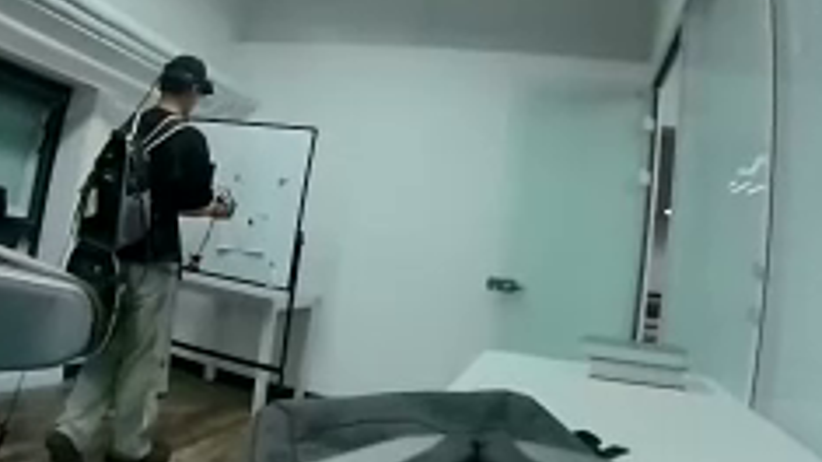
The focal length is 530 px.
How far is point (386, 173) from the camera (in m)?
3.466
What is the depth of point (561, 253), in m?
3.194
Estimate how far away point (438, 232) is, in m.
3.333
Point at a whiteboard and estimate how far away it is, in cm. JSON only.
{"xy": [257, 159], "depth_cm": 288.7}
